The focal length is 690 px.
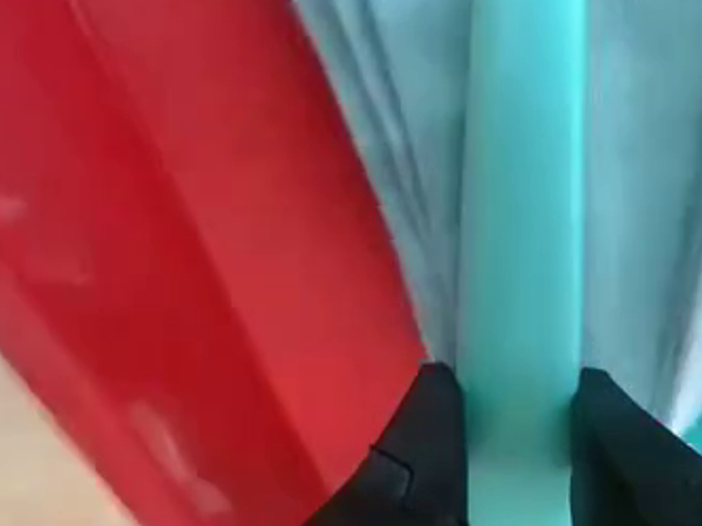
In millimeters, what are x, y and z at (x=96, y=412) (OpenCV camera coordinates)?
(-34, 20, 100)

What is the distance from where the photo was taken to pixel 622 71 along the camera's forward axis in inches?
3.38

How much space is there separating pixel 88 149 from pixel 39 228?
12 millimetres

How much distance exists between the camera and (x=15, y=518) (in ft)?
0.49

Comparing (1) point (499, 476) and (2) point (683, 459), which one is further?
(1) point (499, 476)

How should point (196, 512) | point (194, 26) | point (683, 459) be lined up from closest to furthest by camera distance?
point (683, 459)
point (194, 26)
point (196, 512)

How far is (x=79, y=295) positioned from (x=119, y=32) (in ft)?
0.11

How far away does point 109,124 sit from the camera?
3.74 inches

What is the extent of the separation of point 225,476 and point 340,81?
68 millimetres

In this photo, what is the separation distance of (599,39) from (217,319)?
0.227 ft

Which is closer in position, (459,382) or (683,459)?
(683,459)

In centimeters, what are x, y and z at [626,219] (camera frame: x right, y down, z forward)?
(4.0, -0.6, 9.6)

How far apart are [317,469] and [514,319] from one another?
6.0 centimetres

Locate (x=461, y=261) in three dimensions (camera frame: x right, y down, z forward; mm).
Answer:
(15, 0, 94)

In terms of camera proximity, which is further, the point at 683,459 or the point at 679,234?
the point at 679,234

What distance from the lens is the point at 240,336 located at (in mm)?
115

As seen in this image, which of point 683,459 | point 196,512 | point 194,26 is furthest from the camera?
point 196,512

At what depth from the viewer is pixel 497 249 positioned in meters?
0.09

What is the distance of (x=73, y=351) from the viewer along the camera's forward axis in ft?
0.31

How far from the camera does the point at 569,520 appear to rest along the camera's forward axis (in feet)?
0.33

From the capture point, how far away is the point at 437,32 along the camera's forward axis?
83mm

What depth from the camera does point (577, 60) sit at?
82mm
